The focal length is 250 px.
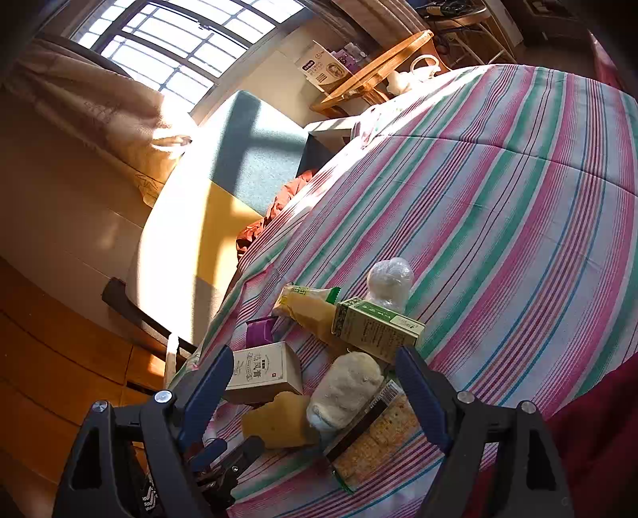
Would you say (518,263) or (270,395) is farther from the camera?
(270,395)

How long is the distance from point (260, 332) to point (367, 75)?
86.7 cm

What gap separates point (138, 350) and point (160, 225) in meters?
0.987

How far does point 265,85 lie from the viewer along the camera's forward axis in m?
0.921

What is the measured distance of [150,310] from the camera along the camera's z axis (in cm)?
103.4

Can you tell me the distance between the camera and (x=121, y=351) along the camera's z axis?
1191mm

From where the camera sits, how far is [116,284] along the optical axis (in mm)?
1056

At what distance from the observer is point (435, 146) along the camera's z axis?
0.282 meters

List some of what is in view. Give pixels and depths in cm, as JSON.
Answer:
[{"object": "rolled towel", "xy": [344, 389], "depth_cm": 17.5}, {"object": "beige box", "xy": [264, 372], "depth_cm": 24.6}, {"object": "green box", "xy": [376, 327], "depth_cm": 18.2}, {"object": "cracker packet", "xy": [379, 434], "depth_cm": 15.8}, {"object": "sponge", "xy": [279, 422], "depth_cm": 20.4}, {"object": "plastic-wrapped ball", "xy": [391, 279], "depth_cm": 20.6}]

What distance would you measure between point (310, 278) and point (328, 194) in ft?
0.594

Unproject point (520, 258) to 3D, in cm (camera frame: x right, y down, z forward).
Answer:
(17.1, -1.6, 14.9)

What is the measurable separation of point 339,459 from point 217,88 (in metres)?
1.427

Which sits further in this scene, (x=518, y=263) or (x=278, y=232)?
(x=278, y=232)

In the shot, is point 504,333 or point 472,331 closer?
point 504,333

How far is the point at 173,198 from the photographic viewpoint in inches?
33.90

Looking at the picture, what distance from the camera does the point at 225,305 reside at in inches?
18.41

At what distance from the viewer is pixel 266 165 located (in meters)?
0.857

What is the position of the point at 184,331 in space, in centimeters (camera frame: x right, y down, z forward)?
(-65.4, 26.8, 110.0)
